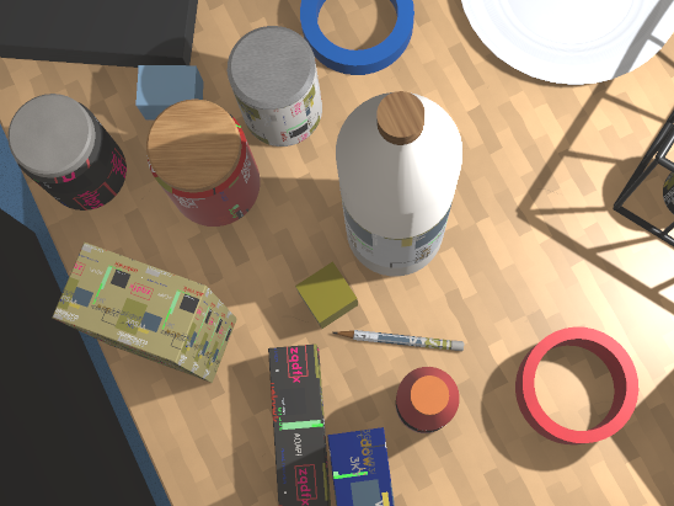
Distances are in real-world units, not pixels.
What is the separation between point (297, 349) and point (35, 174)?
26.0 cm

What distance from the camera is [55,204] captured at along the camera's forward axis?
0.974 metres

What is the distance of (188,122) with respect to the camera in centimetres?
85.3

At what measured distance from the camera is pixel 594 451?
0.908m

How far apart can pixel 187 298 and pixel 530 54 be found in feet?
1.343

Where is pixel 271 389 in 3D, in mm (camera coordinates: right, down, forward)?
(-55, 115, 893)

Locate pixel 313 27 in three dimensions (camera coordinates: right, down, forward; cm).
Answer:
(-2.2, -20.8, 97.3)

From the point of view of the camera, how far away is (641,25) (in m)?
0.975

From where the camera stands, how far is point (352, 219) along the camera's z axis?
2.650 ft

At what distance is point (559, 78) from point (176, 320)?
1.396ft

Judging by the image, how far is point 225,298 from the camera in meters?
0.949

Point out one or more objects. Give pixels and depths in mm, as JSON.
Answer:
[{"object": "bottle", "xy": [427, 399], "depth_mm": 818}, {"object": "block", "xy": [327, 294], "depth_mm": 907}, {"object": "pencil", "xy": [402, 340], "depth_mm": 927}, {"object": "jar", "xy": [203, 163], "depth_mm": 845}]

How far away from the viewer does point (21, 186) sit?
1.878 m

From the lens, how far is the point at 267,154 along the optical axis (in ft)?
3.200

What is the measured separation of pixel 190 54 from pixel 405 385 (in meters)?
0.379

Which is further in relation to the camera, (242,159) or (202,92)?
(202,92)
